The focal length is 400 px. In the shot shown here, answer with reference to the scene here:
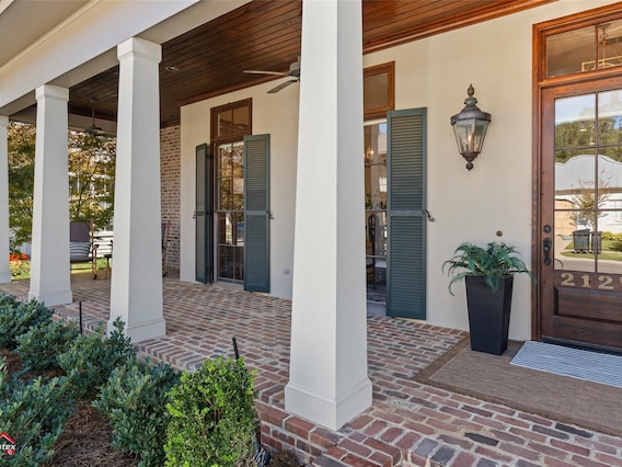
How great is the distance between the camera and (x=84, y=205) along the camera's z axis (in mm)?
8687

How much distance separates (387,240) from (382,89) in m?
1.62

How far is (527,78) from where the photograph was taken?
3.38 metres

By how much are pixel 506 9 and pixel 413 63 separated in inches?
35.1

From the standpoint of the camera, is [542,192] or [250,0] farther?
[542,192]

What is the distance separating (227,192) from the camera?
6.10m

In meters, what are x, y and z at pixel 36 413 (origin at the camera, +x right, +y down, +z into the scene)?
(-1.43, 0.94, 2.07)

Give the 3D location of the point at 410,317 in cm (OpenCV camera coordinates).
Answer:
(100, 84, 400)

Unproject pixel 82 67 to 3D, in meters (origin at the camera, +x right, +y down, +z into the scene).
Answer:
(-2.31, -1.68, 4.03)

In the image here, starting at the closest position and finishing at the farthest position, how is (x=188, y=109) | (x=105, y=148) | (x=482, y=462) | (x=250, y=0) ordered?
(x=482, y=462), (x=250, y=0), (x=188, y=109), (x=105, y=148)

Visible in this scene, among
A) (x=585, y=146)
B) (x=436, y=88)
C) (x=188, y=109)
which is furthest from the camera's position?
(x=188, y=109)

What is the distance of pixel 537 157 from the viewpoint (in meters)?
3.34

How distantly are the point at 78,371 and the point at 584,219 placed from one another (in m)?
3.91

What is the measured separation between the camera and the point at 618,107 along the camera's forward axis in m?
3.07

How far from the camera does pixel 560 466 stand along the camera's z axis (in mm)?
1679

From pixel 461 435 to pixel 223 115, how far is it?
532cm

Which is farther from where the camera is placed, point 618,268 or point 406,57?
point 406,57

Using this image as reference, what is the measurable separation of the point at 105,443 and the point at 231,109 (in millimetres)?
4699

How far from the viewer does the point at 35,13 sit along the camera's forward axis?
403cm

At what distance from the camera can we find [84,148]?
858 centimetres

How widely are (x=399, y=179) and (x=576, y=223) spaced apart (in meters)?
1.57

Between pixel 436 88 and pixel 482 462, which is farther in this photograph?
pixel 436 88

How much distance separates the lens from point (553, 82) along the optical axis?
3.27m
